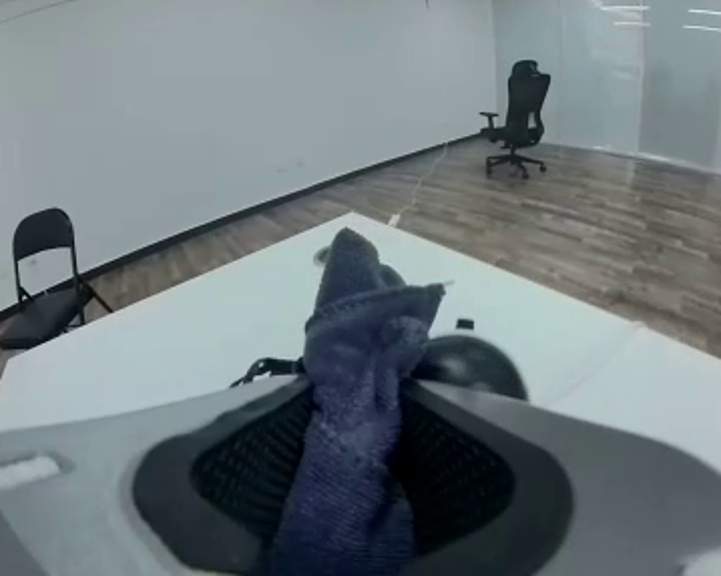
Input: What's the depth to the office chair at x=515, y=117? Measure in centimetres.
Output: Around 227 centimetres.
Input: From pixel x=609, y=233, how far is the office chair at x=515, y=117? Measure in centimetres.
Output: Around 138 centimetres.
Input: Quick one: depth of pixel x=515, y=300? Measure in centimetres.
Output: Around 30 centimetres.
